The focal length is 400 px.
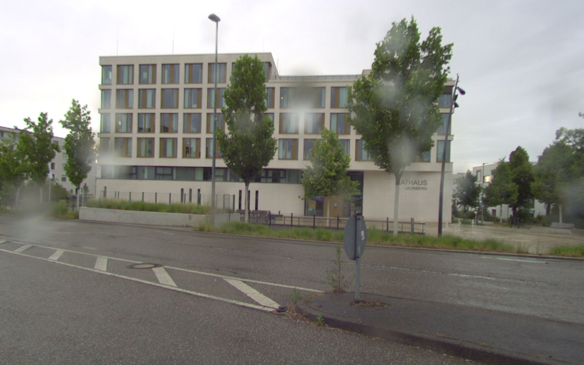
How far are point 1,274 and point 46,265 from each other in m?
1.10

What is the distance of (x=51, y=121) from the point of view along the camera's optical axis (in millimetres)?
28666

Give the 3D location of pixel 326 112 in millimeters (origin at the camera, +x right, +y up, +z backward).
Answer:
(4247, 8708, -51456)

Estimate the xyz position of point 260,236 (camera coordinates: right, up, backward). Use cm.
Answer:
(-127, -207, -1568)

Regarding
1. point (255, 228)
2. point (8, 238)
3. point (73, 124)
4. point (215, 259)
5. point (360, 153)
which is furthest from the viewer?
point (360, 153)

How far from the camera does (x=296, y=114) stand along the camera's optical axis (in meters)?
51.7

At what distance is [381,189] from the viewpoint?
52419 mm

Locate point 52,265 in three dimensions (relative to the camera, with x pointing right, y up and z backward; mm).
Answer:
(-5337, -1792, -8442)

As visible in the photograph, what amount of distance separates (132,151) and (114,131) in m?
3.93

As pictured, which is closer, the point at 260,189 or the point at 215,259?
the point at 215,259

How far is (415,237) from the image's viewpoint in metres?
13.3

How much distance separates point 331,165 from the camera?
91.9ft

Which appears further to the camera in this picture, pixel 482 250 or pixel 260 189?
pixel 260 189

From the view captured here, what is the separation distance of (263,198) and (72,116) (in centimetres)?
3064

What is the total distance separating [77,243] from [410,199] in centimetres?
4439

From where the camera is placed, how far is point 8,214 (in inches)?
1121

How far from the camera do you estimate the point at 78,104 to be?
25.1 metres

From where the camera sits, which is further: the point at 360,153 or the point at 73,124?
the point at 360,153

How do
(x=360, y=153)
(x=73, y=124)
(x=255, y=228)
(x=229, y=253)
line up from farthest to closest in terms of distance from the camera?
(x=360, y=153), (x=73, y=124), (x=255, y=228), (x=229, y=253)

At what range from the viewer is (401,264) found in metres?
9.31

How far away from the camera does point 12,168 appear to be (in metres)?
30.5

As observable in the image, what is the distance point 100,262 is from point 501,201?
46.4 m

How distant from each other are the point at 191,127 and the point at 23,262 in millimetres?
46377
